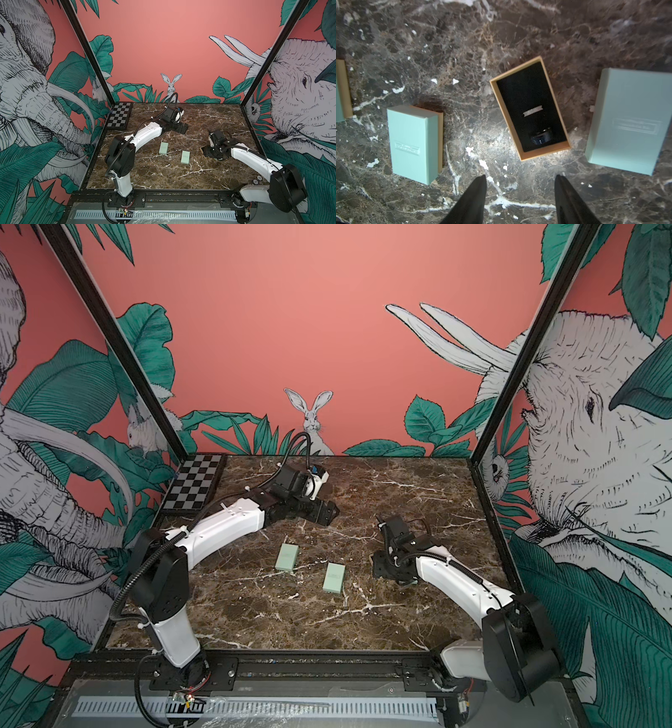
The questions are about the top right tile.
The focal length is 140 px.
Where does the mint-green lift-off lid at <633, 122> lie vertically with respect to the gripper's line of approach, according to the wrist camera, in centimetres? up: 2.7 centimeters
What left-right shift would put the TCP in line with the mint-green lift-off lid at <633, 122>, in centimetres? right: 9.3 centimeters
Estimate how far from the lens the mint-green lift-off lid at <633, 122> is. [centimetres] 11.1 centimeters
